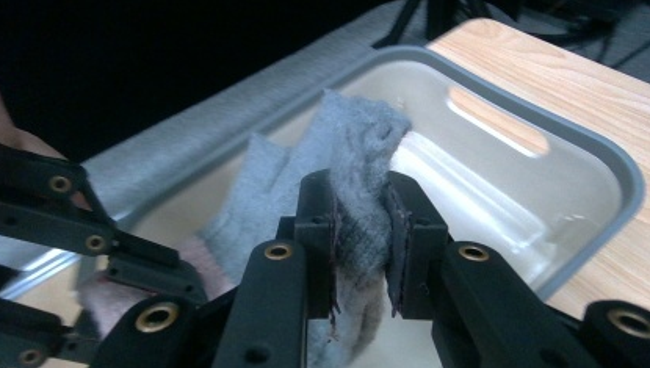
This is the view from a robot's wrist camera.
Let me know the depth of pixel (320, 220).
About 76 mm.

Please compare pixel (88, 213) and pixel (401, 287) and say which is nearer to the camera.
Pixel (401, 287).

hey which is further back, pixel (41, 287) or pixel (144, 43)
Pixel (144, 43).

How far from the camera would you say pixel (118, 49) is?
About 961 mm.

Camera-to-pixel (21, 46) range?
About 841 mm.

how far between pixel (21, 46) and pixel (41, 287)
About 861 mm.

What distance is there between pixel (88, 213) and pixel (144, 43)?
About 1071 mm.

